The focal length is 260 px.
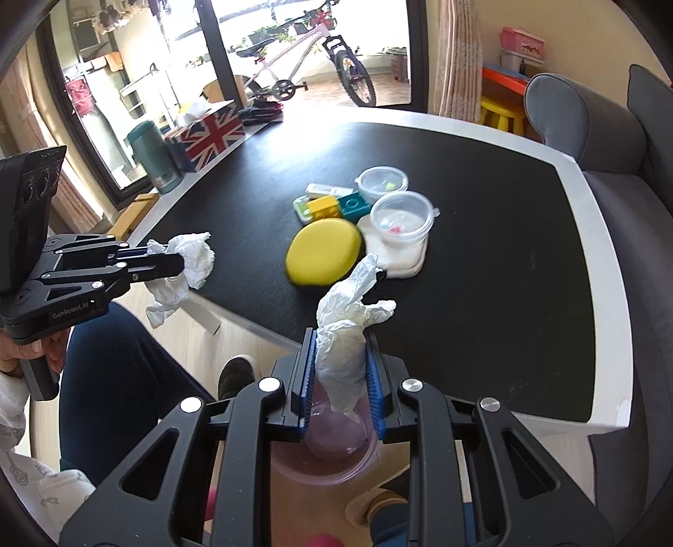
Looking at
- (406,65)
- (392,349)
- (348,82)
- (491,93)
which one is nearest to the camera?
(392,349)

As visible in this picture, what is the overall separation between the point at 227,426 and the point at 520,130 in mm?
1639

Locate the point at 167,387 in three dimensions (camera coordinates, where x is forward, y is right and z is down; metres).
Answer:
(0.287, -0.243, 0.165)

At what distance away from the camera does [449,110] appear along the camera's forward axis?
1.080 m

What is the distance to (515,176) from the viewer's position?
1.024 ft

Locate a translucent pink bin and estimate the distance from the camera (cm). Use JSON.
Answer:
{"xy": [336, 452], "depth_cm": 48.7}

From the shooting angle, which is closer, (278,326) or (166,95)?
(278,326)

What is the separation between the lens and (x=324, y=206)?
267mm

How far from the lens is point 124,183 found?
1.384 metres

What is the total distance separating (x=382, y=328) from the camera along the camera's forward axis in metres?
0.212

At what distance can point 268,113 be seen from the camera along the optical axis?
0.539 meters

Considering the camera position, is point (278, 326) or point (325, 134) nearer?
point (278, 326)

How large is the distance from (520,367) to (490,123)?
1475 mm

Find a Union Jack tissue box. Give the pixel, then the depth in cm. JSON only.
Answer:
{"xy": [206, 132], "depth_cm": 42.9}

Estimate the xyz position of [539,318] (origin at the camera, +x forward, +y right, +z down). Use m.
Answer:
(0.188, 0.195, 0.043)

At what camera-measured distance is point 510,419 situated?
55 mm

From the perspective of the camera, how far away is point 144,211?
0.396 metres

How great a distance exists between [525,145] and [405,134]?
0.262 metres

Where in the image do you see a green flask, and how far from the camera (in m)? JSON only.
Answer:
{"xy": [154, 155], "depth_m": 0.367}

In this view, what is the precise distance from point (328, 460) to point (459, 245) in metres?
0.531
